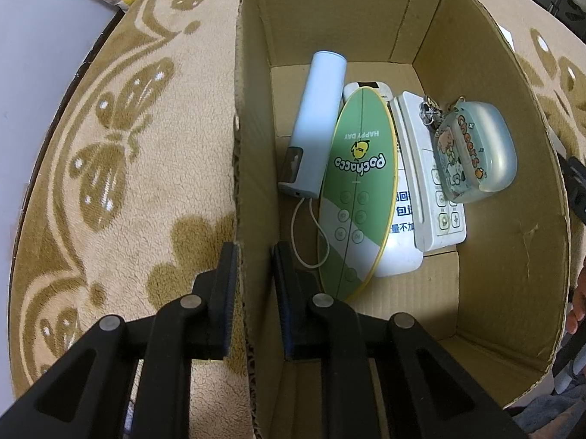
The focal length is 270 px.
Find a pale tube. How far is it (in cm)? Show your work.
Pixel: (317, 121)
Endpoints: (295, 119), (334, 128)
Size in pixels = sqrt((334 - 295)^2 + (128 - 119)^2) = 40 px
Physical size: about 2.6 cm
Depth = focal length * physical size / size in pixels = 270 * 2.6 / 40 = 17.6 cm
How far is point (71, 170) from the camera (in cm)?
26.1
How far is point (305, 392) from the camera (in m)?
0.144
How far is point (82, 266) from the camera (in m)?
0.222
